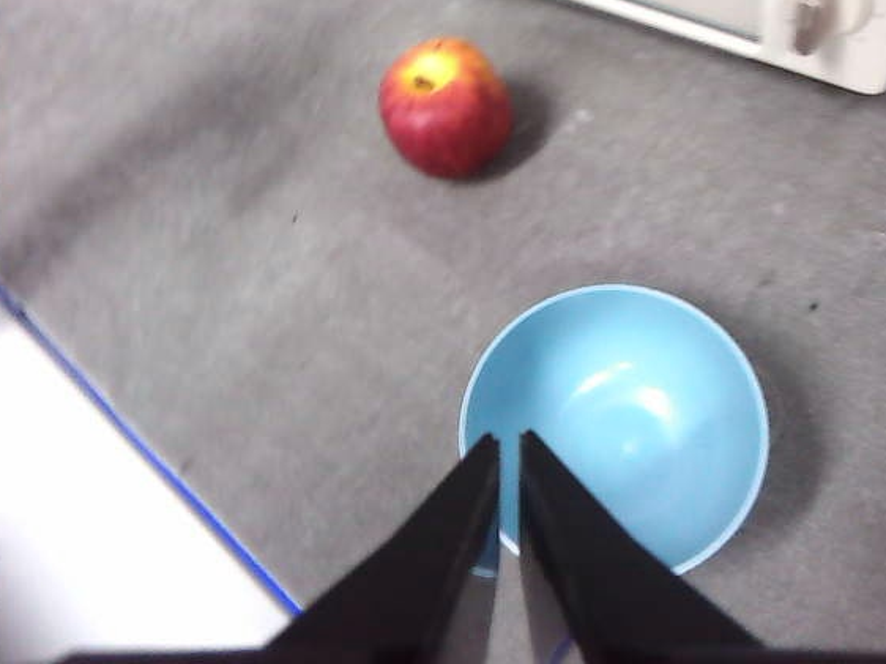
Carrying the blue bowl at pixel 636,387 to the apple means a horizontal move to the left in the frame.
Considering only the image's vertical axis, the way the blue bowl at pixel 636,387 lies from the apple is down.
